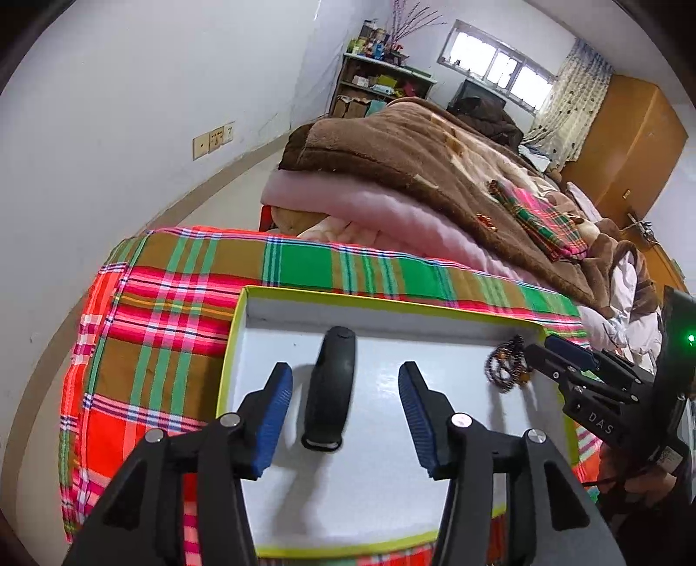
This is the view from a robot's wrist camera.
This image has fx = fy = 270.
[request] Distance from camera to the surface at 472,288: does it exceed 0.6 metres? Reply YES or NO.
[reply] NO
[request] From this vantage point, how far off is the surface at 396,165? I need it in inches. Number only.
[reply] 14.1
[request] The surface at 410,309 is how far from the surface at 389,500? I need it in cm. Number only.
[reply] 13.2
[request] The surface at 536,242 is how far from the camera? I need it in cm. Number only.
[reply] 51.8
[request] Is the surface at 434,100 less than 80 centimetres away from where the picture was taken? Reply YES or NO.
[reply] NO
